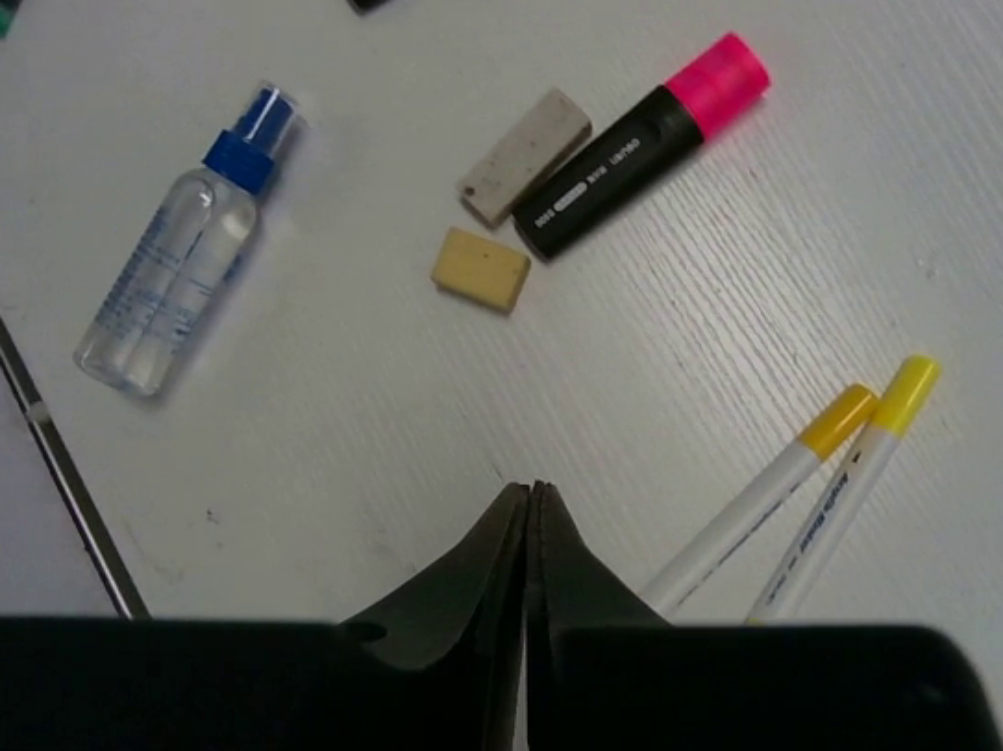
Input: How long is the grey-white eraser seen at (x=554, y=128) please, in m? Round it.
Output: 0.06
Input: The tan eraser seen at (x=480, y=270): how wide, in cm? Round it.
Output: 2
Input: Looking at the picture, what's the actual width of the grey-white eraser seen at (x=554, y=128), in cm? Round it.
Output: 2
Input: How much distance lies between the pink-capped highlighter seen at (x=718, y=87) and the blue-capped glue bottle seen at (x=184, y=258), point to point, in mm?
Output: 209
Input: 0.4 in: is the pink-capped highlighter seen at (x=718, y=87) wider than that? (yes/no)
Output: Yes
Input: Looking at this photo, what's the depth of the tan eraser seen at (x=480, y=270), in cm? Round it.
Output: 27
